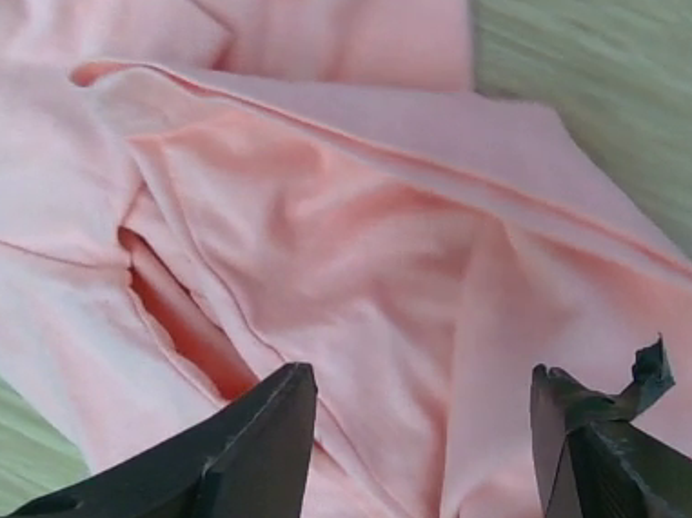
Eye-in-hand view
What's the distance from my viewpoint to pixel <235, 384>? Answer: 241 mm
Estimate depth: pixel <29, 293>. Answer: 259 mm
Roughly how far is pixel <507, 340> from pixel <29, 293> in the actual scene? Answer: 164 mm
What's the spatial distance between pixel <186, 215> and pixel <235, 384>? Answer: 58 mm
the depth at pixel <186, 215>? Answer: 230 mm
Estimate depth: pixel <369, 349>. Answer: 226 mm
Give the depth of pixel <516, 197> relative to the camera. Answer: 198 mm
